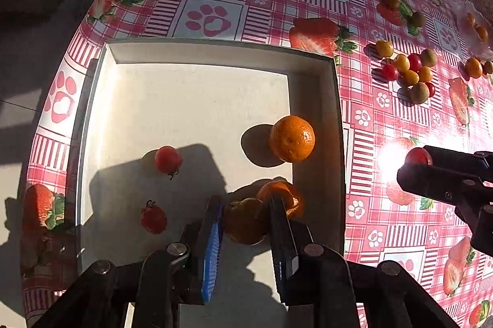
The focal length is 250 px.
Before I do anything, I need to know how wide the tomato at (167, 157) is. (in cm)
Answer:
roughly 2.2 centimetres
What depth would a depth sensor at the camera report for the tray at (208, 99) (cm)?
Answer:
roughly 22.5 centimetres
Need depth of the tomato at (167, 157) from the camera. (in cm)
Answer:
roughly 18.9 centimetres
